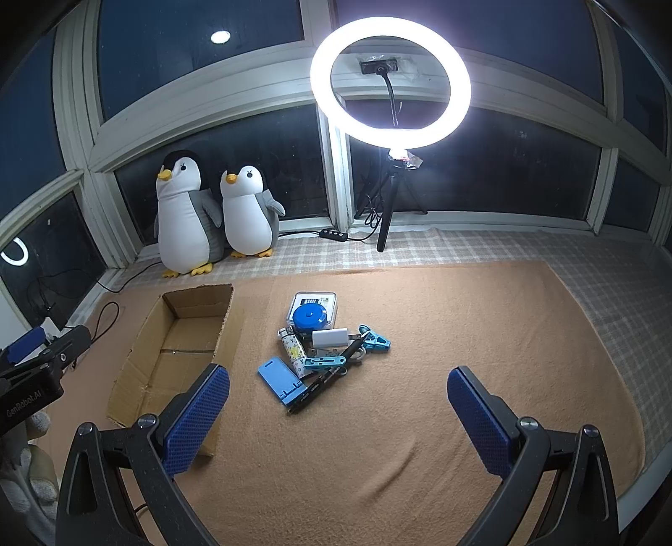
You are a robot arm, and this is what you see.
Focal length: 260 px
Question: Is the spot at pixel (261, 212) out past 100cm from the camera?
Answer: no

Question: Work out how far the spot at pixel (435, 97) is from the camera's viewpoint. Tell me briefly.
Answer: Roughly 39.1cm.

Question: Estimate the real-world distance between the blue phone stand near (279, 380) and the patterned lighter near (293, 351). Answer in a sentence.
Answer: It comes to 4.5cm.

